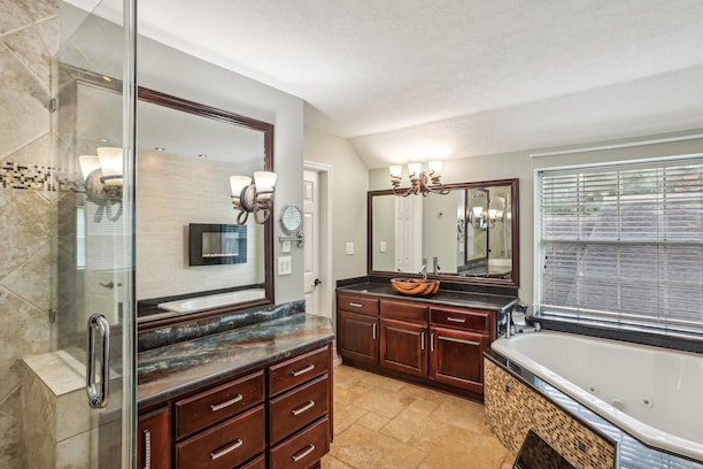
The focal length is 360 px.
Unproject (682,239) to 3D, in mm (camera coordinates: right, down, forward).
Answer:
(2528, 39, 2728)

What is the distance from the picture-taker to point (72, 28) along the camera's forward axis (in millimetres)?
1557

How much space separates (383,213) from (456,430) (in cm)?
229

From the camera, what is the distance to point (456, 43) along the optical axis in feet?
6.40

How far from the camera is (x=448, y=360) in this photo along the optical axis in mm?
3096

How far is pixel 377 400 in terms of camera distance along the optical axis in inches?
119

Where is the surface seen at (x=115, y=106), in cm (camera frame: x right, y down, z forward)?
(-77, -42, 116)

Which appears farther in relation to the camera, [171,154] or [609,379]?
[609,379]

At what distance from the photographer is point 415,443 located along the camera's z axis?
241cm

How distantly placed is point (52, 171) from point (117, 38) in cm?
75

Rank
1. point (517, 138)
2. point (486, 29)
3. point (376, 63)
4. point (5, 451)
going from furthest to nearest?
point (517, 138) → point (376, 63) → point (486, 29) → point (5, 451)

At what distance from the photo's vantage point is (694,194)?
2683mm

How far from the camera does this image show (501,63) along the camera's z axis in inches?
85.8

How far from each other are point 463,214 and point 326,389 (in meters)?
2.29

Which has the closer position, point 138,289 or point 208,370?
point 208,370

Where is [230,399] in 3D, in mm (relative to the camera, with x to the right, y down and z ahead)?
(-538, 731, 1589)

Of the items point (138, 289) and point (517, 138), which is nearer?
point (138, 289)

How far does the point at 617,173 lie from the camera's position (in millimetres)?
2973

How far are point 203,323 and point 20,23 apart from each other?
157 cm

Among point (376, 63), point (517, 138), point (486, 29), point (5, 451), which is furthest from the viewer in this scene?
point (517, 138)

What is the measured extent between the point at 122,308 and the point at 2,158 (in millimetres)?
891

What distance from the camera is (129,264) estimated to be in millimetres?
1078

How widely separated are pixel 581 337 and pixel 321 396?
2134 mm
